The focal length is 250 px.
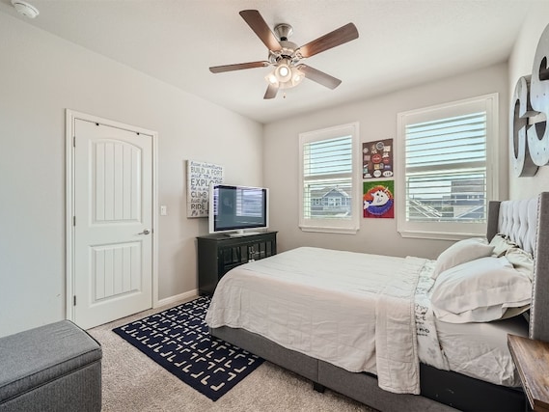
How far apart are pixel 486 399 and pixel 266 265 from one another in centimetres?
163

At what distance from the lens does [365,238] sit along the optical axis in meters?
3.51

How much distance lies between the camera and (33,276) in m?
2.30

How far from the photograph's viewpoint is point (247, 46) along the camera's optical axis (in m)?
2.41

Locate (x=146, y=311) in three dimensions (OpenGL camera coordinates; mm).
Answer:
(-1501, -1239, -3018)

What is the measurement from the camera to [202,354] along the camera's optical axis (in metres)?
2.07

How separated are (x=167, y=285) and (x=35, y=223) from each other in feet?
4.84

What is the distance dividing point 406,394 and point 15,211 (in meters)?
3.16

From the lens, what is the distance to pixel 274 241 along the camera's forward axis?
409cm

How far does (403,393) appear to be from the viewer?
1.26m

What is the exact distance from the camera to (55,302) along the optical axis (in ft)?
7.94

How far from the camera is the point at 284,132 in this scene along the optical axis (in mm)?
4399

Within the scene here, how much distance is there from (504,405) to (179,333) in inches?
94.0

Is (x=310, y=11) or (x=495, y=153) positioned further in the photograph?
(x=495, y=153)

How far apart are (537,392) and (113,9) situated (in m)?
3.20

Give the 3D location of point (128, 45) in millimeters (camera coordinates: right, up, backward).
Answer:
(-1411, 1561, -2508)

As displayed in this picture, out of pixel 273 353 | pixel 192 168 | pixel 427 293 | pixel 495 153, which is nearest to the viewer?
pixel 427 293

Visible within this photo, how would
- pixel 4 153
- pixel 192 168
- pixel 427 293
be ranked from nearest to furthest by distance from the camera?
1. pixel 427 293
2. pixel 4 153
3. pixel 192 168

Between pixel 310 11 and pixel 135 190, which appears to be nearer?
pixel 310 11

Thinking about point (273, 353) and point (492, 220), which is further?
point (492, 220)

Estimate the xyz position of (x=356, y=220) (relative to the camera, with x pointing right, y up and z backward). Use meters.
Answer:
(1.20, -0.21, -3.58)

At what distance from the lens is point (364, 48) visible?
241cm

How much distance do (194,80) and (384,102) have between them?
250 cm
